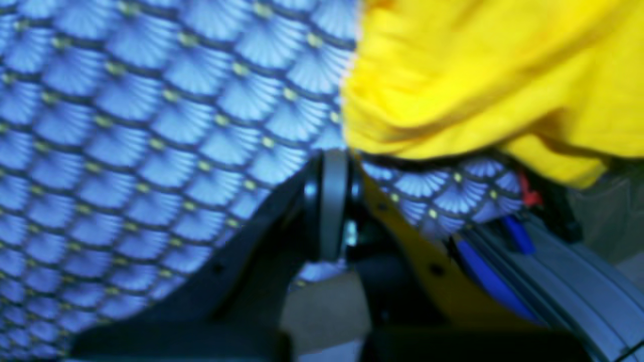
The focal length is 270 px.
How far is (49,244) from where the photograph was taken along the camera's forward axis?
0.170 m

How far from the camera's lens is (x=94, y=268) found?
0.582 feet

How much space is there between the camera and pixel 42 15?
124 mm

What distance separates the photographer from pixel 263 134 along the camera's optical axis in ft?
0.483

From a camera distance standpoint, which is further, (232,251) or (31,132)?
(31,132)

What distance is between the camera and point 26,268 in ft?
0.582

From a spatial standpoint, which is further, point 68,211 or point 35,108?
point 68,211

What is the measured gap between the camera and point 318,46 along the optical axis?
13.2cm

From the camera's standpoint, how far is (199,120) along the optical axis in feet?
0.471

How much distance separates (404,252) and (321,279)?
4.74 inches

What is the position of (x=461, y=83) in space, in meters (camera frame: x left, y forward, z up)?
(-0.061, 0.124, 0.046)

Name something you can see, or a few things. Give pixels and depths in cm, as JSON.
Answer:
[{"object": "T-shirt", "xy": [478, 75], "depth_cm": 12.3}]

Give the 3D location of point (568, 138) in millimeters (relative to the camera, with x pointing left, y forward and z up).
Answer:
(-121, 136, 23)

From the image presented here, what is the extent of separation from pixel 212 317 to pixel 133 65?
13.8 centimetres

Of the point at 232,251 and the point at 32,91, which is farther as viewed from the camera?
the point at 32,91

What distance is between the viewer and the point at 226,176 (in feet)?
0.510

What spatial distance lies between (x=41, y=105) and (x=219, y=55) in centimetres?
9.9
